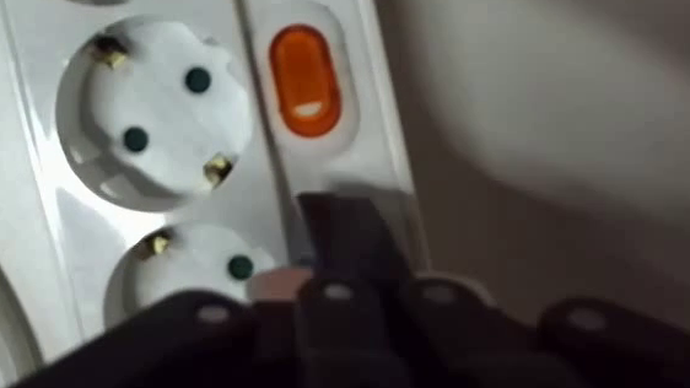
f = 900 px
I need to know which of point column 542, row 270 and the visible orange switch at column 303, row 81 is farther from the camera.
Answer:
point column 542, row 270
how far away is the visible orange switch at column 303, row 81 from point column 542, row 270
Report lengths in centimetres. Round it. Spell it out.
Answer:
eight centimetres
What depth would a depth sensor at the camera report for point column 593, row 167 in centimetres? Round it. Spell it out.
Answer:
twenty-two centimetres
